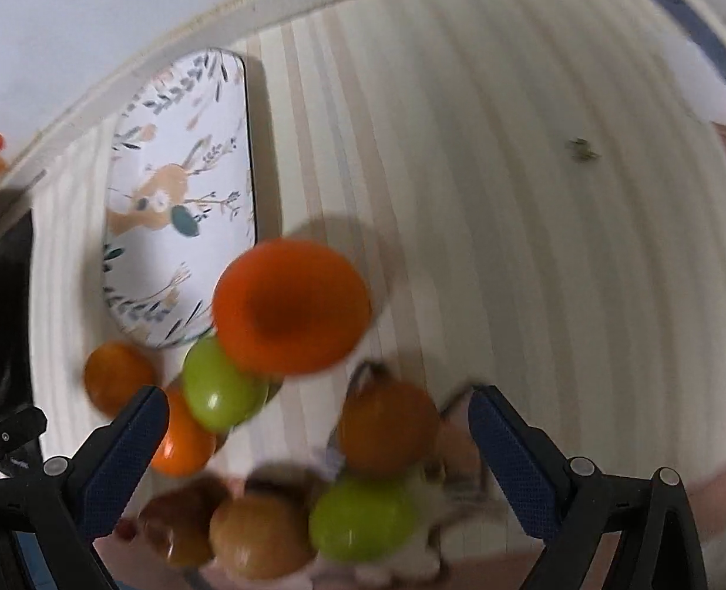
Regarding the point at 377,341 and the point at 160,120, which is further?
the point at 160,120

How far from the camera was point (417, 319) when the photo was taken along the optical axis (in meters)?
0.213

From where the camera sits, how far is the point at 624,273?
0.186 meters

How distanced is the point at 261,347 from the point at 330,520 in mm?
100

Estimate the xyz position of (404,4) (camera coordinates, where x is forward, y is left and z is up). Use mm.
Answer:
(245, -46, 255)

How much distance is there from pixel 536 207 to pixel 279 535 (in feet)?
0.804

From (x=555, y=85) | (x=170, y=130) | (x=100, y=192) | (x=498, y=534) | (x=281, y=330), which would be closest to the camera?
(x=281, y=330)

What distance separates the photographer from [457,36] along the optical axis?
0.755 ft

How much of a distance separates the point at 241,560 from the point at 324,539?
0.177 feet

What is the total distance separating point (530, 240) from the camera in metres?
0.203

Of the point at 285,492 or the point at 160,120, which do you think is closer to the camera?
the point at 285,492

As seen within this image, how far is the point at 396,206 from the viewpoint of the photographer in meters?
0.225

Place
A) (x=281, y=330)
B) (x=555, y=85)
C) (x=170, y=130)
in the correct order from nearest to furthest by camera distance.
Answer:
(x=281, y=330)
(x=555, y=85)
(x=170, y=130)

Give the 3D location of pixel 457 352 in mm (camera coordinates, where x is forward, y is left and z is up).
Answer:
(206, -56, -33)

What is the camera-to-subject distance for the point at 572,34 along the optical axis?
207 mm

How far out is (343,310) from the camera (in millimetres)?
169

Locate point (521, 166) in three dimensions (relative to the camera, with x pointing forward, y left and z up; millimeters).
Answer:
(209, -105, 81)

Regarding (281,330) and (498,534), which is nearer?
(281,330)

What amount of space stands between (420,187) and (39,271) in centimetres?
45.3

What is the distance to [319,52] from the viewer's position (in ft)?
0.841

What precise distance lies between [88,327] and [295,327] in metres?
0.266

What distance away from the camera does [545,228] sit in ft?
0.661

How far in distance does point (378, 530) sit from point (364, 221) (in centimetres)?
18.2
